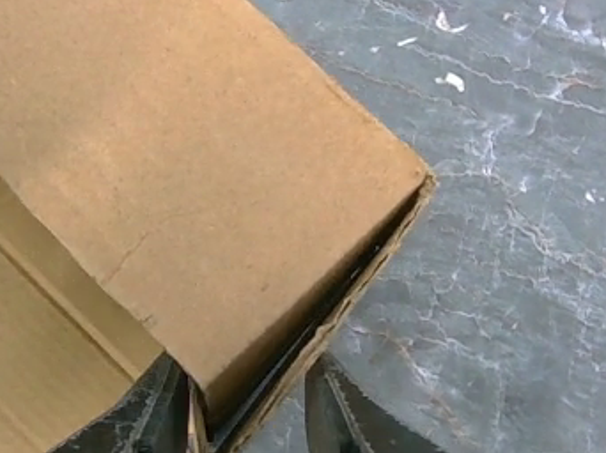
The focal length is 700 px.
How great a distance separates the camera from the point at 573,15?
0.934 feet

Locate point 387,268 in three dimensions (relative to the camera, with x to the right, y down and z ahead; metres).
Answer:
(0.028, 0.014, 0.235)

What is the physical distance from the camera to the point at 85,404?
0.662 ft

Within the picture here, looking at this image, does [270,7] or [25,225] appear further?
[270,7]

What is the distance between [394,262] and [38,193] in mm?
144

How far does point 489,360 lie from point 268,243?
0.450 ft

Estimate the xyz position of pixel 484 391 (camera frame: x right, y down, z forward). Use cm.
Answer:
(5.9, 5.4, 22.7)

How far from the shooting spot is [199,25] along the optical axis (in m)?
0.132

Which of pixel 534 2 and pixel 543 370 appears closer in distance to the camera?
pixel 543 370

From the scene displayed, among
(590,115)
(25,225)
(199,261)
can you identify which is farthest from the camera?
(590,115)

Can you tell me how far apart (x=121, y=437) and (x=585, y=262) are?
0.199 metres

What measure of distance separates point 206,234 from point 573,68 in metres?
0.207

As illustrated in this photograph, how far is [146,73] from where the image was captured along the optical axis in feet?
0.417

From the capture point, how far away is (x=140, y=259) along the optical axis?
114mm

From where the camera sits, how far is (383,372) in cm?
22.3

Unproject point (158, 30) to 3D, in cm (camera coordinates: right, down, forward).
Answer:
(-2.7, -3.6, 13.0)

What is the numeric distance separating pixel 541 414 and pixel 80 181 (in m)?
0.175

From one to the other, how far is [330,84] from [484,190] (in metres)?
0.133

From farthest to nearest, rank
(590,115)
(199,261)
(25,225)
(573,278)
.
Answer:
(590,115) > (573,278) > (25,225) > (199,261)

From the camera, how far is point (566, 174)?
260 millimetres

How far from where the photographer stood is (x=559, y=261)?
0.813 ft

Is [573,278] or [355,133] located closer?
[355,133]

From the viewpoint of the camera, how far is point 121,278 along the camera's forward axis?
0.112 metres
